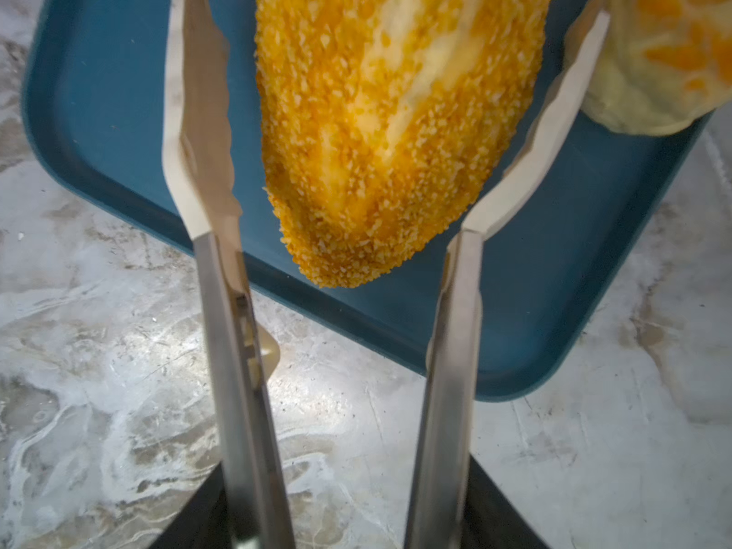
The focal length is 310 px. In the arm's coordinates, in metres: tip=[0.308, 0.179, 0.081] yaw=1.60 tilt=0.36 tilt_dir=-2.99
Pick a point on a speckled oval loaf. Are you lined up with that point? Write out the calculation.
Speckled oval loaf: pixel (390, 118)
Where the gripper would land: (349, 360)
Gap right in the image ≈ 0.013 m
Gap up in the image ≈ 0.091 m
Image right, in the arm's axes = (cos(yaw), sin(yaw)) = (cos(1.60), sin(1.60)) = (-0.029, 1.000)
Image up, in the arm's axes = (-sin(yaw), cos(yaw)) = (-1.000, -0.029)
Move = gap right · image right + gap up · image up = 0.013 · (-0.029, 1.000) + 0.091 · (-1.000, -0.029) = (-0.091, 0.010) m
Goal = tip + move = (0.308, 0.179) + (-0.091, 0.010) = (0.217, 0.189) m
Length of the move = √((-0.091)² + 0.010²) = 0.092 m
Lined up (within 0.02 m)? 0.092 ≥ 0.02, so no
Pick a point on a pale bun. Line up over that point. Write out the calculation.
Pale bun: pixel (676, 62)
Where the gripper would land: (349, 360)
Gap right in the image ≈ 0.103 m
Gap up in the image ≈ 0.110 m
Image right, in the arm's axes = (cos(yaw), sin(yaw)) = (cos(1.60), sin(1.60)) = (-0.029, 1.000)
Image up, in the arm's axes = (-sin(yaw), cos(yaw)) = (-1.000, -0.029)
Move = gap right · image right + gap up · image up = 0.103 · (-0.029, 1.000) + 0.110 · (-1.000, -0.029) = (-0.113, 0.100) m
Goal = tip + move = (0.308, 0.179) + (-0.113, 0.100) = (0.195, 0.279) m
Length of the move = √((-0.113)² + 0.100²) = 0.151 m
Lined up already (within 0.02 m)? 0.151 ≥ 0.02, so no
